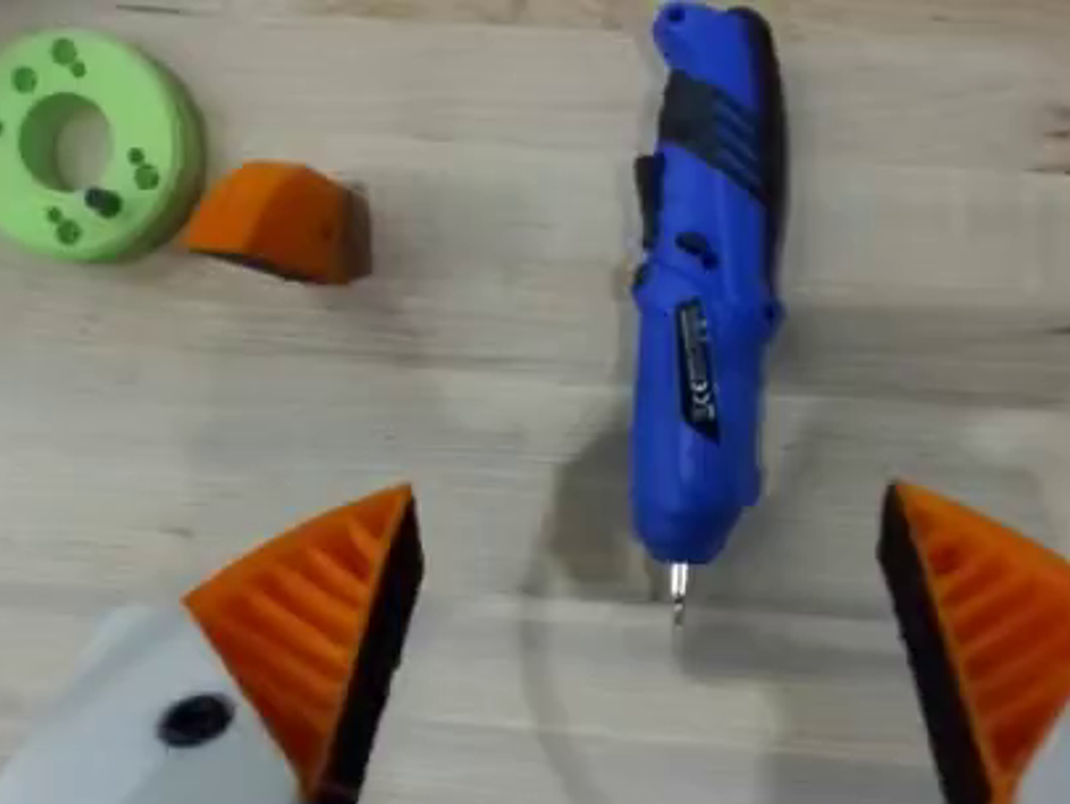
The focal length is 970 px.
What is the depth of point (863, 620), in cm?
38.6
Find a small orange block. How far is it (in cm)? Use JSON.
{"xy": [280, 220], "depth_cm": 32.6}
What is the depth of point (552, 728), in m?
0.40
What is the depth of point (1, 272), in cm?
39.8
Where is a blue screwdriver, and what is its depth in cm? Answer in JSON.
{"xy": [712, 172], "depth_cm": 34.1}
